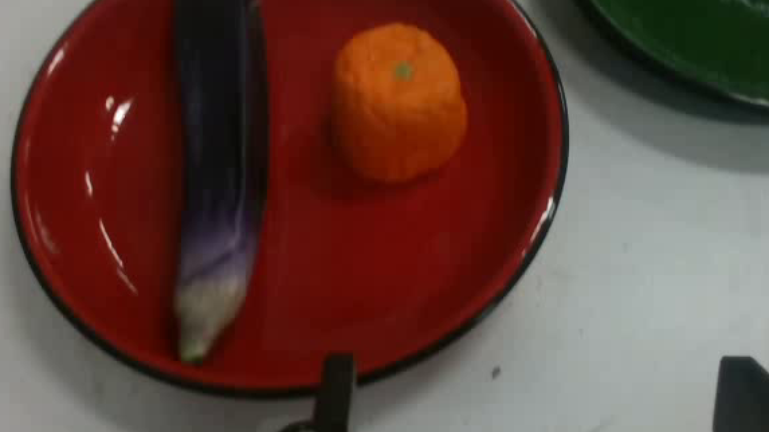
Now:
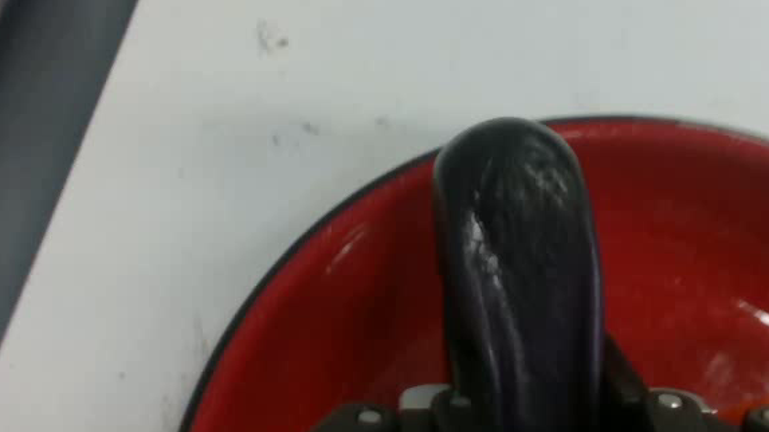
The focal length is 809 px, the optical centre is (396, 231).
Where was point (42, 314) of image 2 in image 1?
out of view
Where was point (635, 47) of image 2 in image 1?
out of view
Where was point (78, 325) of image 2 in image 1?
out of view
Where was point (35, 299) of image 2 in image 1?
out of view
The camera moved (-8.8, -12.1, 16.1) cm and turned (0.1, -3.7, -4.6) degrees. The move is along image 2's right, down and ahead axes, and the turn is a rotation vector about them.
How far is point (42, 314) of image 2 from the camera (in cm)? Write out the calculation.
Match in image 1: out of view, so can't triangulate
Depth by eye ≈ 27.4 cm
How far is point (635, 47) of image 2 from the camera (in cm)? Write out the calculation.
Match in image 1: out of view, so can't triangulate
Depth by eye ≈ 30.0 cm
